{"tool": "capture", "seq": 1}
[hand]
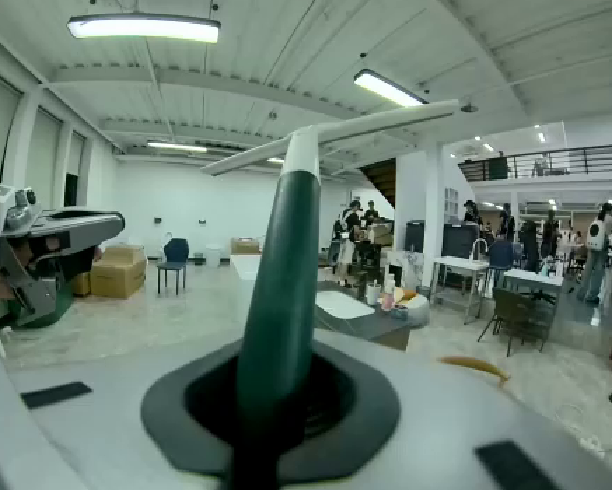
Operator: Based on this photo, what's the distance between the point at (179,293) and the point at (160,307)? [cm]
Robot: Just about 58 cm.
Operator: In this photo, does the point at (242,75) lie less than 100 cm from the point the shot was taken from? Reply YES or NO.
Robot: NO
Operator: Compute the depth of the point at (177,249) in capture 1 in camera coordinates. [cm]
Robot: It's roughly 319 cm from the lens.
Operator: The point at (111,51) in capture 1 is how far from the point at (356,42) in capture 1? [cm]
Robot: Looks like 258 cm.
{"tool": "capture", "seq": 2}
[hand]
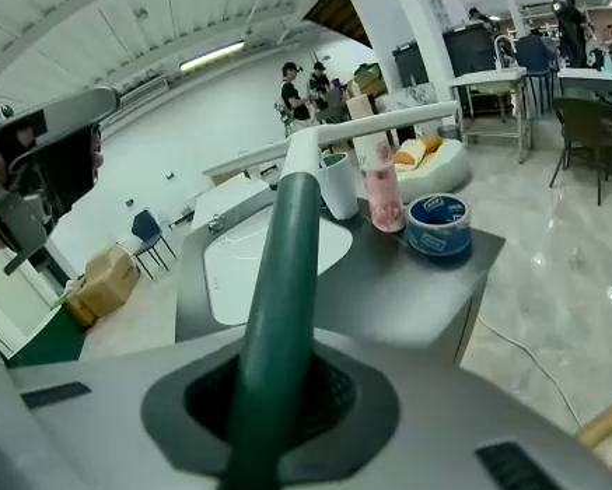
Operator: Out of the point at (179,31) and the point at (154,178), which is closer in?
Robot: the point at (179,31)
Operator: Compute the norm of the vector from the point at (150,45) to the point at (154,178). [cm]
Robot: About 277 cm, straight-line.
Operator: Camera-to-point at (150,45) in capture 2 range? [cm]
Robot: That's 173 cm.
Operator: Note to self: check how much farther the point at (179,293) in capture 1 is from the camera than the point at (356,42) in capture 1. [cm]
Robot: Roughly 157 cm farther from the camera.
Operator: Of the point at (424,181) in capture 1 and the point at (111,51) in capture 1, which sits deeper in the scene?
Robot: The point at (424,181) in capture 1, I'd say.
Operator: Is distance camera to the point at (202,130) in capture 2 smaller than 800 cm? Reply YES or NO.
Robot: YES
